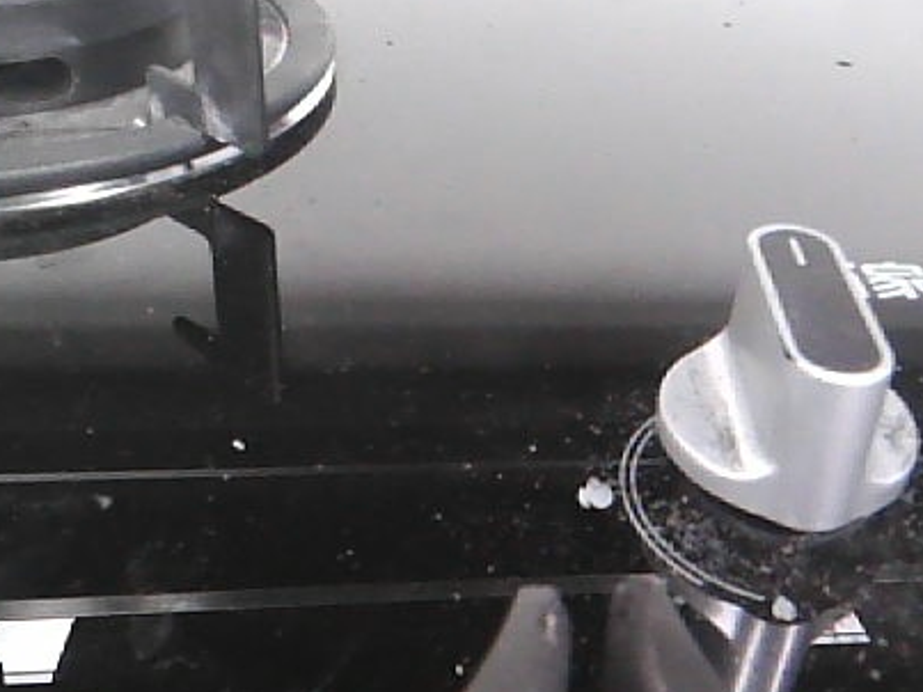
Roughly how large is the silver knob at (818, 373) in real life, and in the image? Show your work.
Physical size ≈ 3.7 cm
Edge pixels: (739, 507), (864, 298)
Size in the image = √((864 - 739)² + (507 - 298)²) = 244 px
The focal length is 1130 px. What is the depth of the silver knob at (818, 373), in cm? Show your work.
Distance from the camera = focal length · physical size / size in the image = 1130 · 3.7 / 244 = 17.1 cm
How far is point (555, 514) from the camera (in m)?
0.186
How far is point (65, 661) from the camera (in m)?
0.155
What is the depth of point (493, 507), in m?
0.187
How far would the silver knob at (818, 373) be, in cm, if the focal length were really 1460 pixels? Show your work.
Distance from the camera = focal length · physical size / size in the image = 1460 · 3.7 / 244 = 22.1 cm
